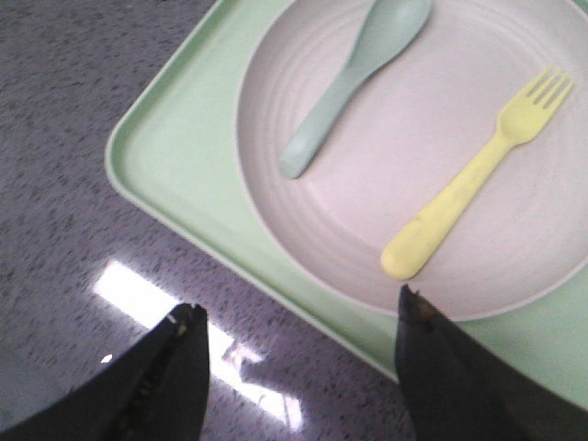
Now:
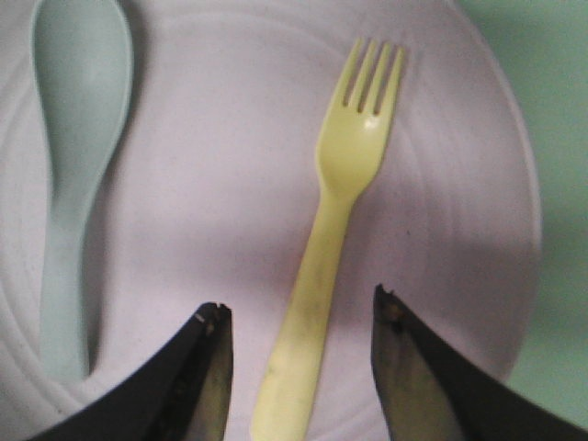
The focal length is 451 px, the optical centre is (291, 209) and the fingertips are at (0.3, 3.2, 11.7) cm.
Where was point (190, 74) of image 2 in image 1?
[442, 49]
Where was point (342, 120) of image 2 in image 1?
[523, 101]
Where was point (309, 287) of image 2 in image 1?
[466, 177]
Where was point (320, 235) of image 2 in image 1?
[486, 153]
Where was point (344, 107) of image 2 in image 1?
[526, 97]
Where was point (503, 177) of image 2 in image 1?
out of view
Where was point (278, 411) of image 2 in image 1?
[410, 246]
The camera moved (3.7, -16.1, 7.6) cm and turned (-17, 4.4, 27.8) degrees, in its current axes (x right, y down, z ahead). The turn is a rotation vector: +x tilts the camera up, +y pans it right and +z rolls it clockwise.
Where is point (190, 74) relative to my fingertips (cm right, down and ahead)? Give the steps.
Same point in image 1: (442, 49)
Lens distortion: small
Corrected for the turn = (442, 49) rotated by (17, -4.4, -27.8) degrees = (288, -173)
Parallax in y = -173 − 74 = -247 px
Pixels from centre = -173 − 209 = -382 px
Depth = (focal length × move down − pixels from centre × move ahead) / parallax = (451 × (-16.1) − (-382) × 7.6) / (-247) = (-7261.1 − (-2903.2)) / (-247) = -4357.9 / (-247) = 17.6 cm
Right of the camera = (x − centre x) × depth / focal length = (190 − 291) × 17.6 / 451 = -3.9 cm
Down from the camera = (y − centre y) × depth / focal length = (74 − 209) × 17.6 / 451 = -5.3 cm
Offset = (right, down, depth) − fingertips = (-3.9, -5.3, 17.6) − (0.3, 3.2, 11.7) = (-4.2, -8.5, 5.9) cm
Between the fingers? no
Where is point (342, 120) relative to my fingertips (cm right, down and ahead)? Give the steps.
Same point in image 1: (523, 101)
Lens distortion: small
Corrected for the turn = (523, 101) rotated by (17, -4.4, -27.8) degrees = (395, -151)
Parallax in y = -151 − 120 = -271 px
Pixels from centre = -151 − 209 = -360 px
Depth = (focal length × move down − pixels from centre × move ahead) / parallax = (451 × (-16.1) − (-360) × 7.6) / (-271) = (-7261.1 − (-2736)) / (-271) = -4525.1 / (-271) = 16.7 cm
Right of the camera = (x − centre x) × depth / focal length = (342 − 291) × 16.7 / 451 = 1.9 cm
Down from the camera = (y − centre y) × depth / focal length = (120 − 209) × 16.7 / 451 = -3.3 cm
Offset = (right, down, depth) − fingertips = (1.9, -3.3, 16.7) − (0.3, 3.2, 11.7) = (1.6, -6.5, 5.0) cm
Between the fingers? no
